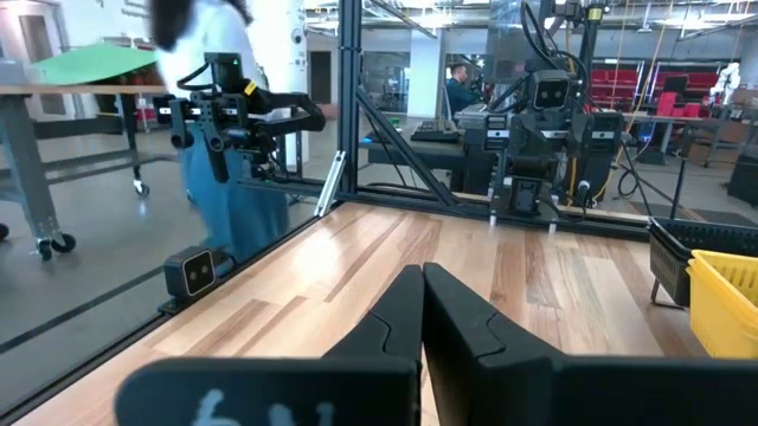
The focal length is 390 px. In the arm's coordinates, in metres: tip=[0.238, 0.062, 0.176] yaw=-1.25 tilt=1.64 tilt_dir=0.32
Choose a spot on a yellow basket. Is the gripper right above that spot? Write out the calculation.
Yellow basket: at (730, 308)
Spot straight below the gripper: below the image
Offset right in the image ~ 0.237 m
Offset up in the image ~ 0.140 m
Image right, in the arm's axes = (cos(yaw), sin(yaw)) = (cos(-1.25), sin(-1.25)) = (0.315, -0.949)
Image up, in the arm's axes = (-sin(yaw), cos(yaw)) = (0.949, 0.315)
Move = offset right * image right + offset up * image up = 0.237 * (0.315, -0.949) + 0.140 * (0.949, 0.315) = (0.208, -0.181) m
Target = tip + move = (0.238, 0.062) + (0.208, -0.181) = (0.446, -0.119) m
Distance to move = sqrt(0.208**2 + (-0.181)**2) = 0.276 m
Lined up (within 0.02 m)? 0.276 >= 0.02, so no
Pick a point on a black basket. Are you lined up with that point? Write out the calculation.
Black basket: at (669, 244)
Spot straight below the gripper: below the image
Offset right in the image ~ 0.281 m
Offset up in the image ~ 0.262 m
Image right, in the arm's axes = (cos(yaw), sin(yaw)) = (cos(-1.25), sin(-1.25)) = (0.315, -0.949)
Image up, in the arm's axes = (-sin(yaw), cos(yaw)) = (0.949, 0.315)
Move = offset right * image right + offset up * image up = 0.281 * (0.315, -0.949) + 0.262 * (0.949, 0.315) = (0.337, -0.184) m
Target = tip + move = (0.238, 0.062) + (0.337, -0.184) = (0.575, -0.122) m
Distance to move = sqrt(0.337**2 + (-0.184)**2) = 0.384 m
Lined up (within 0.02 m)? 0.384 >= 0.02, so no
